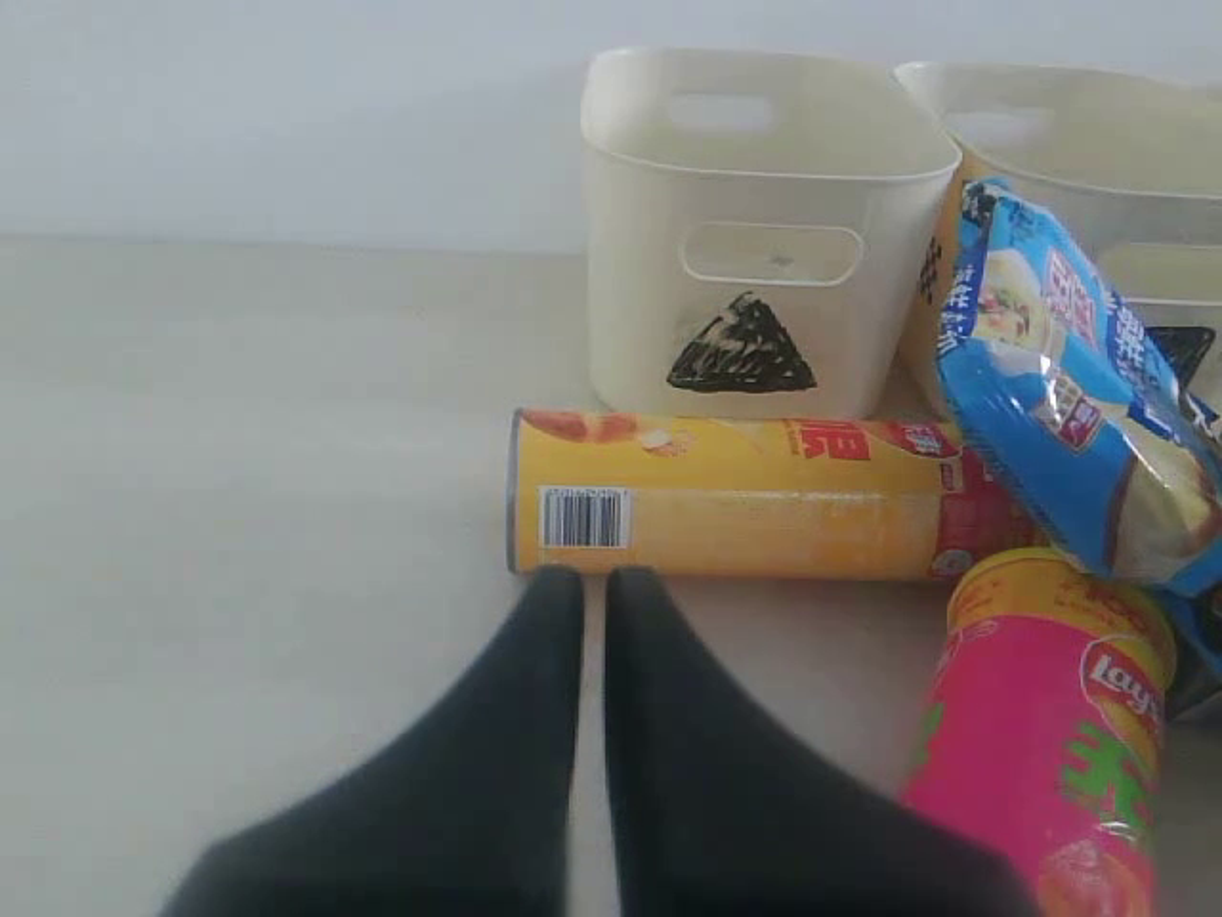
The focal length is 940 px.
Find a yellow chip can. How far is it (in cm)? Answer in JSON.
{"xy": [745, 497], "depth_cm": 33.8}
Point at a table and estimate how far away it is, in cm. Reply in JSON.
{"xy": [249, 478], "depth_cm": 43.7}
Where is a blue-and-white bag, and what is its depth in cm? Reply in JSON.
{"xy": [1070, 383], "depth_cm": 26.2}
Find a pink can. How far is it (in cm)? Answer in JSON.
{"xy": [1041, 726], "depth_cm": 24.9}
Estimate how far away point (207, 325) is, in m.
0.56
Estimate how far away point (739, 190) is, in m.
0.40
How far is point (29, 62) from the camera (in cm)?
59.6
